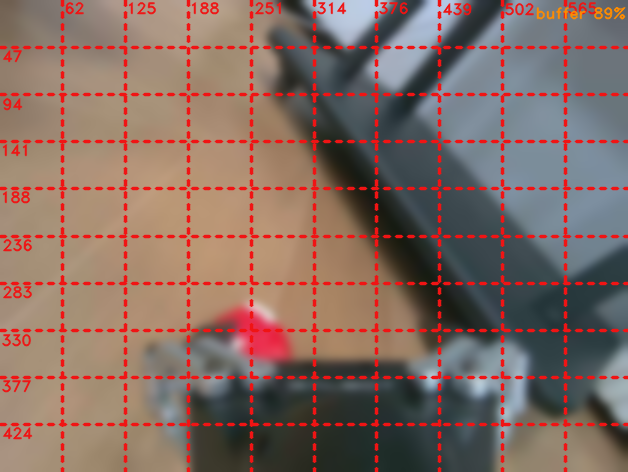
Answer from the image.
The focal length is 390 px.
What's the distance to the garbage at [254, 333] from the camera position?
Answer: 0.262m
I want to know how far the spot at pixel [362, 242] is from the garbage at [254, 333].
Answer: 0.279m
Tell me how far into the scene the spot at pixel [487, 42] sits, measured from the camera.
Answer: 0.851m
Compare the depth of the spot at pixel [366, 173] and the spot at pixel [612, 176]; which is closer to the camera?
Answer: the spot at pixel [366, 173]
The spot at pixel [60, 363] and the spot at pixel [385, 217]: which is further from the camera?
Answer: the spot at pixel [385, 217]
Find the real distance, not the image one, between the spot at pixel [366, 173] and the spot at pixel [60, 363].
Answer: 0.397m
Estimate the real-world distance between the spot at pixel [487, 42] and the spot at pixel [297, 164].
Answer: 0.608m
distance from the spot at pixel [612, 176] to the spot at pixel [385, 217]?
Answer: 0.455m
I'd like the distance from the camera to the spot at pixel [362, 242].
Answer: 0.512m
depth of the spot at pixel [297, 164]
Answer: 0.553m
